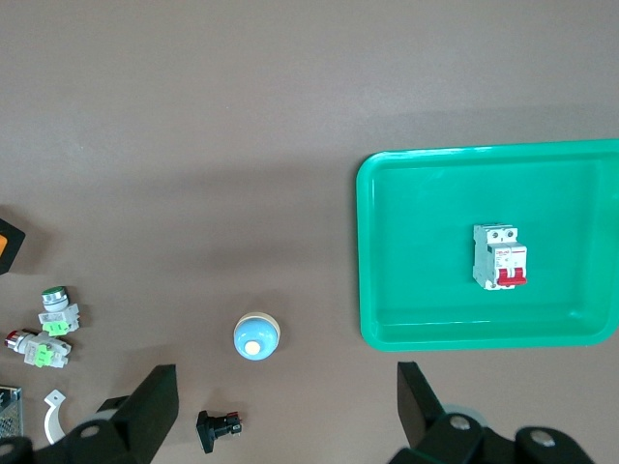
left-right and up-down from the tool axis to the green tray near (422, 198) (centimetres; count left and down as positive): (-15, -7)
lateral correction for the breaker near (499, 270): right
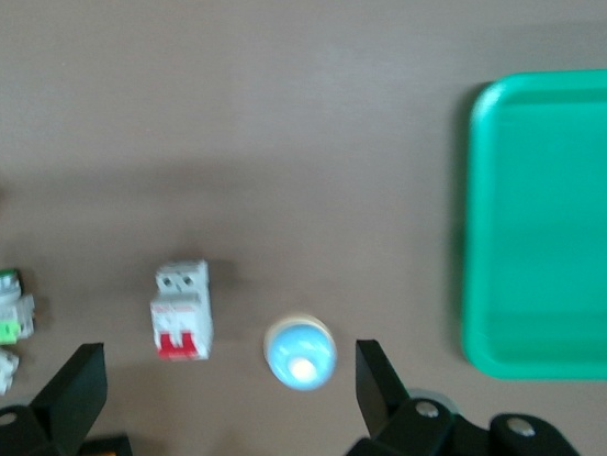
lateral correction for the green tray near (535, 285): right
